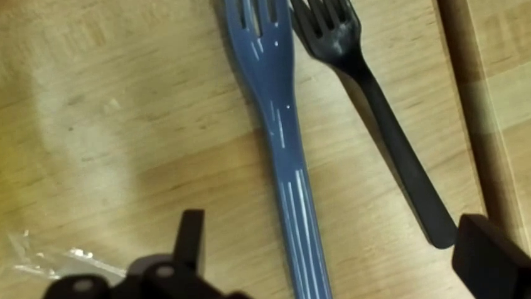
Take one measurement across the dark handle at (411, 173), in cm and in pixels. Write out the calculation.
True span ≈ 9.8 cm
Edges: (358, 66), (448, 246)
Span in pixels = √((448 − 358)² + (246 − 66)²) = 201 px
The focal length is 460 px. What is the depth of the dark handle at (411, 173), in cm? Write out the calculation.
Depth = focal length × true span ÷ span in pixels = 460 × 9.8 ÷ 201 = 22.4 cm
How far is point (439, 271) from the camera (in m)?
0.230
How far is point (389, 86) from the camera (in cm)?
20.7
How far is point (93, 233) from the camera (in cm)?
20.2
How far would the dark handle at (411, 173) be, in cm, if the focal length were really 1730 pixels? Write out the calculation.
Depth = focal length × true span ÷ span in pixels = 1730 × 9.8 ÷ 201 = 84.3 cm
